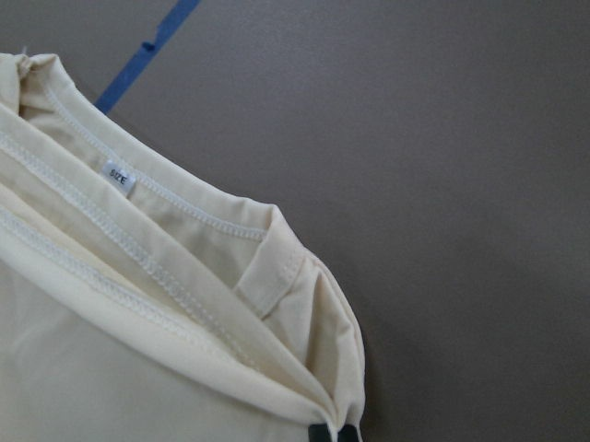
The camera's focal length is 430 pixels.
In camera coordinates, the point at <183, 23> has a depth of 20.6cm.
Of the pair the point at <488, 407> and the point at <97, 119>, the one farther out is the point at <97, 119>.
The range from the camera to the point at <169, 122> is 20.1cm.
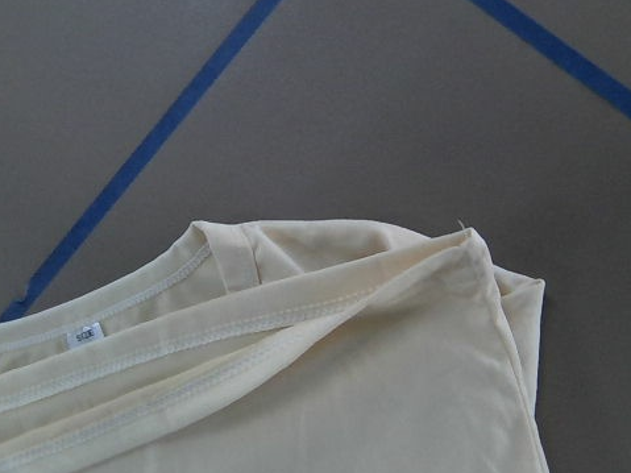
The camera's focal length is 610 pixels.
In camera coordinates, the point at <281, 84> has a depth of 30.3cm.
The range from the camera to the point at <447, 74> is 29.0cm.
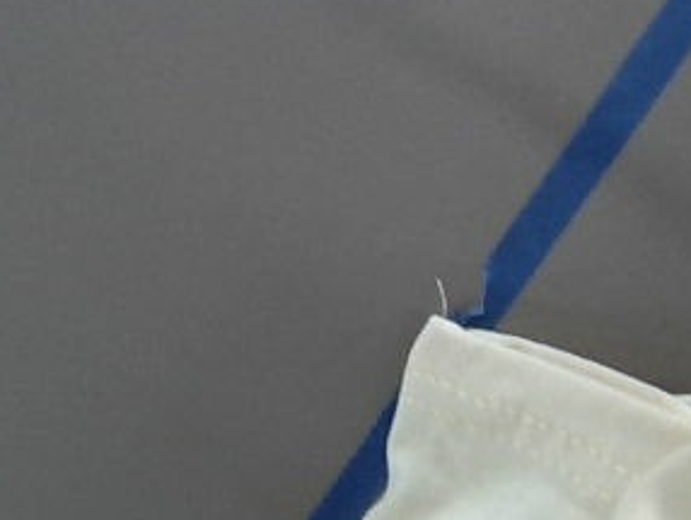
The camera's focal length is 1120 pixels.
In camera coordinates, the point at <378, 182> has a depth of 23.9cm.
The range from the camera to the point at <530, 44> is 23.1cm.
